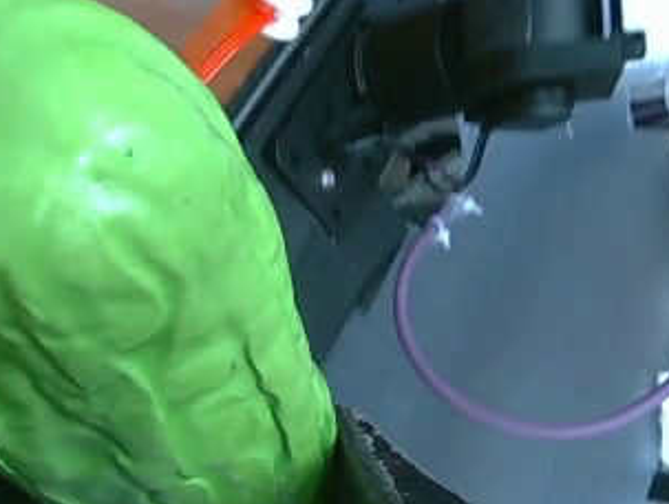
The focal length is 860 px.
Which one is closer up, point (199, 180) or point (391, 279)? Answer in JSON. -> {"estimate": "point (199, 180)"}
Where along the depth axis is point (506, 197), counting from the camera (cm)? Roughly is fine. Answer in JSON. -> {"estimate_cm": 61}
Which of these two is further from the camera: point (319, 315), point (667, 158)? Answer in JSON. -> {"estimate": "point (667, 158)"}
